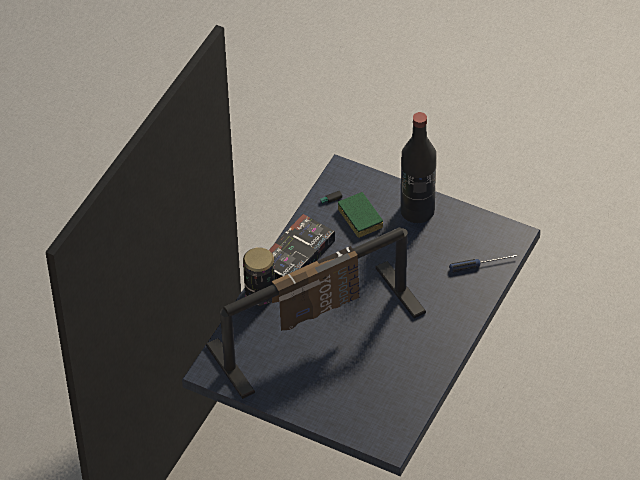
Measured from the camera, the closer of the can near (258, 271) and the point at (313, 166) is the can near (258, 271).
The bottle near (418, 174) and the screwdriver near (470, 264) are 0.23 metres apart.
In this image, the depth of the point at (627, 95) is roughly 6.73 metres.
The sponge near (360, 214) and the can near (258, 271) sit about 0.33 metres from each other.
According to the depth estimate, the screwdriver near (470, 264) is 5.10 metres from the camera.
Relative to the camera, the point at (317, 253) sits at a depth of 5.12 metres.
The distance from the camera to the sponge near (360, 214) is 5.19 metres.
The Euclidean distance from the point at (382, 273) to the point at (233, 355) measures 0.41 metres.
